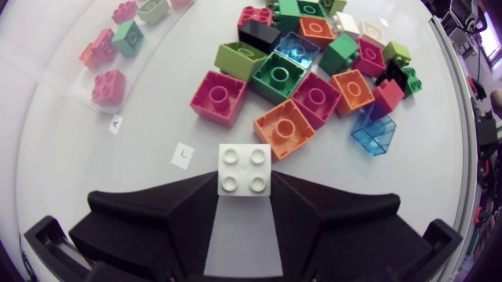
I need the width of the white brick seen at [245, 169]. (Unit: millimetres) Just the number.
31

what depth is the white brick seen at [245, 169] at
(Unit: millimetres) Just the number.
103

